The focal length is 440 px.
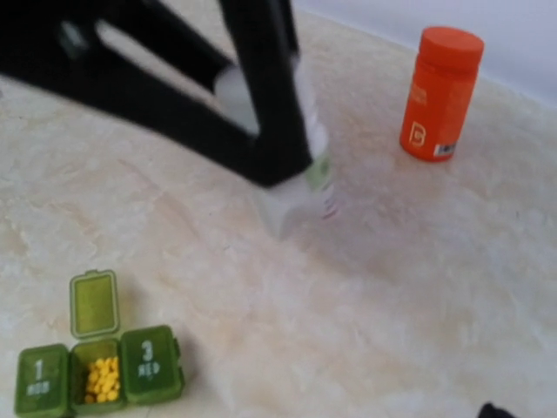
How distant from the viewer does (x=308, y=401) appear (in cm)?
22.8

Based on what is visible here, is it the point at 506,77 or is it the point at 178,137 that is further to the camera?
the point at 506,77

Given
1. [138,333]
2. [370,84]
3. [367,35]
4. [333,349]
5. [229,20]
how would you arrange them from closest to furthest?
[229,20] < [138,333] < [333,349] < [370,84] < [367,35]

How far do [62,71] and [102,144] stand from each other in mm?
333

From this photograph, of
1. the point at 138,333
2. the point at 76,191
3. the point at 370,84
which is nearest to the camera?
the point at 138,333

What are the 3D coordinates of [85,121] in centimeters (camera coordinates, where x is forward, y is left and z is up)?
(42.9, 19.3, 8.9)

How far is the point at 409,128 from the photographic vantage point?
0.375 metres

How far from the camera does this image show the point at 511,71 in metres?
0.513

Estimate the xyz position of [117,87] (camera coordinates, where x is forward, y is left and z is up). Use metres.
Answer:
(0.096, 0.036, 0.028)

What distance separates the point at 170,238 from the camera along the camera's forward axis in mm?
314

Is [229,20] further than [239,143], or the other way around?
[239,143]

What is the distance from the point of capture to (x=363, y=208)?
0.338 meters

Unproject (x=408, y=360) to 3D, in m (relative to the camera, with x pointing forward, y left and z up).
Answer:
(0.246, -0.078, -0.088)

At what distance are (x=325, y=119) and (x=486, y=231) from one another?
188 mm

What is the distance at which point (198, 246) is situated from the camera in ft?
1.013

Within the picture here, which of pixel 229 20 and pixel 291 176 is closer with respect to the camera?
pixel 229 20

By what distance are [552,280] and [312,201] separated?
0.250 meters

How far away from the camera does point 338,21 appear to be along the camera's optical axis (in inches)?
25.01

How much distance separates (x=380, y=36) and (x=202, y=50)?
0.564 m

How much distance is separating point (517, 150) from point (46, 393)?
43.2cm

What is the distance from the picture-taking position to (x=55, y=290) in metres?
0.278

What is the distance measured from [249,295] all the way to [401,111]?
27.0cm

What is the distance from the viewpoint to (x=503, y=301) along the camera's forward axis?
27.4 cm
